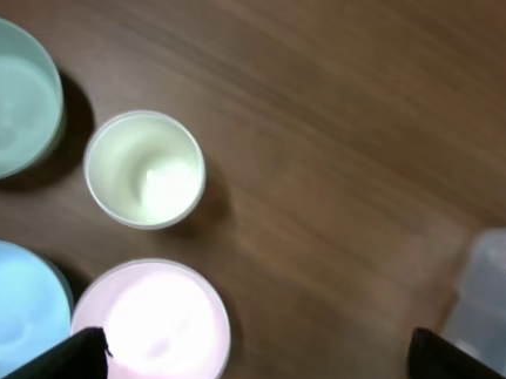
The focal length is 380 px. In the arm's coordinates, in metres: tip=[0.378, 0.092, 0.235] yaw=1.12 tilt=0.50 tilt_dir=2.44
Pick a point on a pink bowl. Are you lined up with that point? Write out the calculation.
Pink bowl: at (150, 300)
Going straight down, the gripper lands at: (221, 255)
Error right in the picture ≈ -0.061 m
Error up in the picture ≈ -0.039 m
Picture right, in the arm's axes = (cos(yaw), sin(yaw)) = (cos(1.12), sin(1.12)) = (0.436, 0.900)
Picture up, in the arm's axes = (-sin(yaw), cos(yaw)) = (-0.900, 0.436)
Move = error right × picture right + error up × picture up = -0.061 × (0.436, 0.900) + (-0.039) × (-0.900, 0.436) = (0.009, -0.072) m
Target = tip + move = (0.378, 0.092) + (0.009, -0.072) = (0.387, 0.020) m
Length of the move = √(0.009² + (-0.072)²) = 0.073 m
Lined up (within 0.02 m)? 0.073 ≥ 0.02, so no
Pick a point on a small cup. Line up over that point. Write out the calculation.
Small cup: at (143, 154)
Going straight down, the gripper lands at: (221, 255)
Error right in the picture ≈ -0.066 m
Error up in the picture ≈ 0.085 m
Picture right, in the arm's axes = (cos(yaw), sin(yaw)) = (cos(1.12), sin(1.12)) = (0.436, 0.900)
Picture up, in the arm's axes = (-sin(yaw), cos(yaw)) = (-0.900, 0.436)
Move = error right × picture right + error up × picture up = -0.066 × (0.436, 0.900) + 0.085 × (-0.900, 0.436) = (-0.105, -0.022) m
Target = tip + move = (0.378, 0.092) + (-0.105, -0.022) = (0.273, 0.070) m
Length of the move = √((-0.105)² + (-0.022)²) = 0.107 m
Already lined up (within 0.02 m)? 0.107 ≥ 0.02, so no
